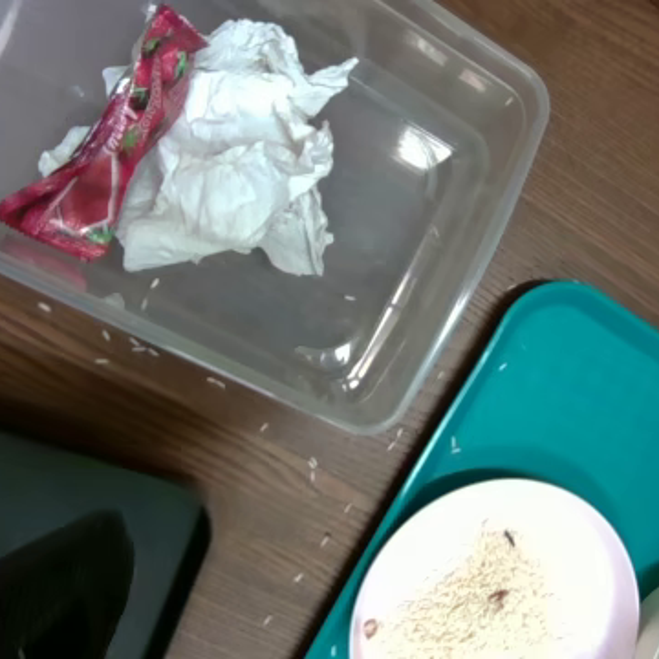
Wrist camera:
Which direction, right or left, do you sweep the red wrapper to get it closer to the gripper, as the camera sees it?
Answer:
Right
If the gripper was sweeping leftward in the camera view to line up with the red wrapper and stopped now, which describes its error, stopped short or overshot?
Answer:
Stopped short
Does the right side of the frame lie nearer to the white round plate at [528, 506] than the left side does?
Answer:
Yes
